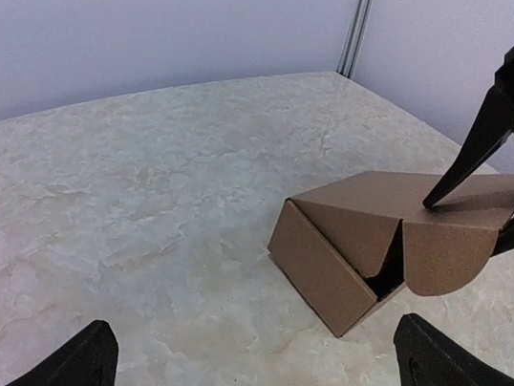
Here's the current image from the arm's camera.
**Question:** Tell me how much farther the gripper must advance to line up with the box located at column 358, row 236.
[a] 23 mm [b] 105 mm [c] 11 mm [d] 50 mm
**Answer:** [b]

**Question:** How far across, left or right, is the box from the jaws?
[a] left by 69 mm [b] right by 69 mm
**Answer:** [b]

